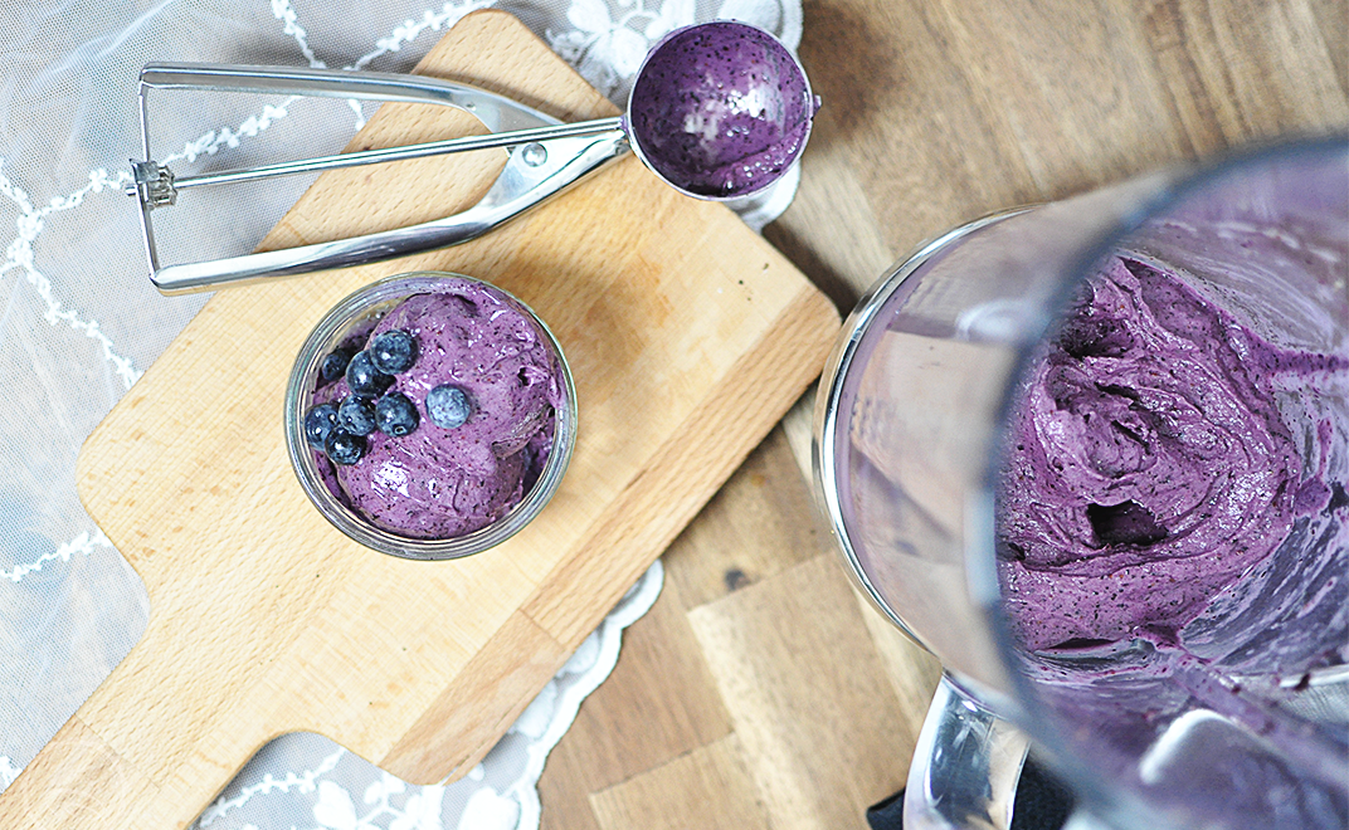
<question>Would the purple ice cream in jar located at <429, 415> go between two walls 0.2 m apart?</question>
<answer>Yes</answer>
<question>How much is the width of the swirled purple mixture located at <1143, 464> in m?</question>
<answer>It's about 0.096 m across.</answer>
<question>Tell me how wide the purple ice cream ball located at <473, 449> is. I need it in m.</question>
<answer>About 0.067 m across.</answer>
<question>Tell me the actual length of the ice cream scoop. I need it in m.</question>
<answer>Somewhere around 0.219 m.</answer>
<question>The metal scoop arm located at <488, 213> less wide than 0.023 m?</question>
<answer>No</answer>
<question>How long do you think the metal scoop arm located at <488, 213> is in m?</question>
<answer>My estimate is 0.157 m.</answer>
